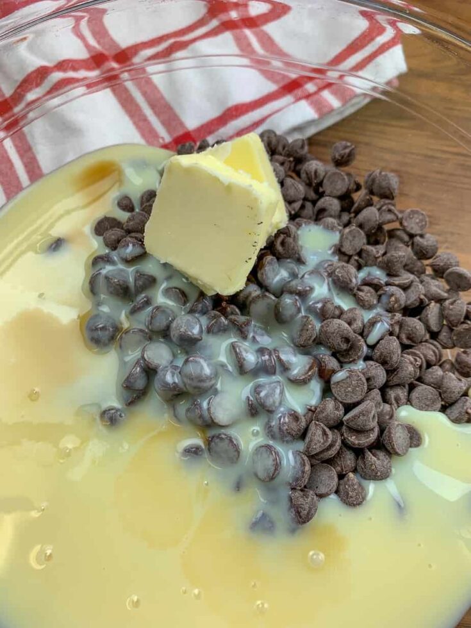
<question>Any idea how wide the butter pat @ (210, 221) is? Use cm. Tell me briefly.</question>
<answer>Somewhere near 3.9 centimetres.</answer>
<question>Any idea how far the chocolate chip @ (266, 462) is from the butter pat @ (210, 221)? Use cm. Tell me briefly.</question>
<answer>My estimate is 6.9 centimetres.</answer>
